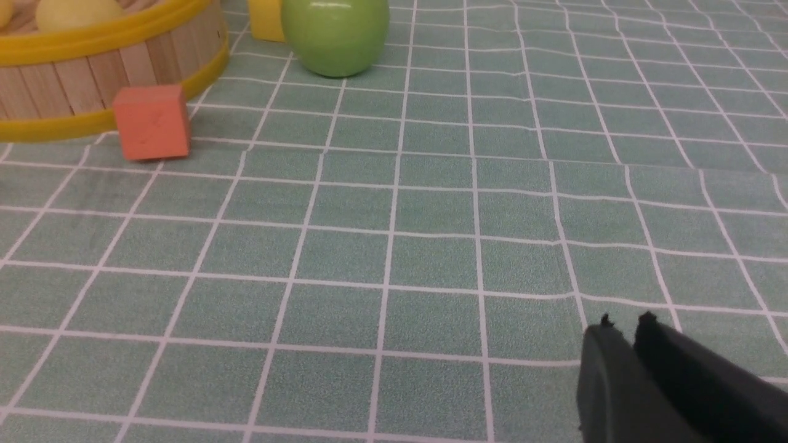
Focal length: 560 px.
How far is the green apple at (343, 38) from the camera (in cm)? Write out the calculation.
Actual size ≈ 7.6 cm
Edge pixels: (285, 38), (386, 38)
Apparent size = 386 − 285 = 101 px
Distance = focal length × actual size / apparent size = 560 × 7.6 / 101 = 42.1 cm
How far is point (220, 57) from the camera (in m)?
0.437
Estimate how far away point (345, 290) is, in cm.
28.1
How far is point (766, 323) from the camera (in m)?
0.265
